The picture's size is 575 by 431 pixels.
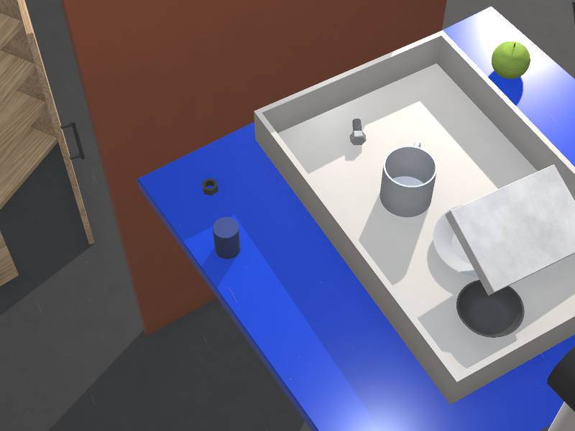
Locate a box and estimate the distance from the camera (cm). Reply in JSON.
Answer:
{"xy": [517, 228], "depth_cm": 155.1}

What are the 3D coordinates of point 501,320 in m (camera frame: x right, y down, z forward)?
(0.334, 0.165, 1.529)

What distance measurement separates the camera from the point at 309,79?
2031 mm

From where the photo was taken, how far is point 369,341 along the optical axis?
4.977 feet

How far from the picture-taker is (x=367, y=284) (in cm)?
155.5

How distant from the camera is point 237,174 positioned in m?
1.714

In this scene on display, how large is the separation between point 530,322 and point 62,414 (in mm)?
1199

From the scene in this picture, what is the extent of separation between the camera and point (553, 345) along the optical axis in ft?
4.935

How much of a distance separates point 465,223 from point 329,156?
30.9 cm

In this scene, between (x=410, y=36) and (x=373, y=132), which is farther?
(x=410, y=36)

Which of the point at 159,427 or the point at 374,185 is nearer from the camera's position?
the point at 374,185

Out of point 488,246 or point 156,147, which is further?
point 156,147

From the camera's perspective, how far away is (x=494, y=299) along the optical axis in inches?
61.04

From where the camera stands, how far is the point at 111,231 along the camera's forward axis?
8.439 feet

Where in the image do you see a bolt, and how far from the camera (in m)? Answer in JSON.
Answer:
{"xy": [357, 133], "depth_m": 1.731}

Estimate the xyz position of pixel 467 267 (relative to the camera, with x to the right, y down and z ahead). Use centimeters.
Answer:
(29.1, 8.4, 158.0)

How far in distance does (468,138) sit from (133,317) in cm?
104.4

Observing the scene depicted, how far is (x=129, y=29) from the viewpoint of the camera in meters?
1.646

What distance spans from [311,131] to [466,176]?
288 mm
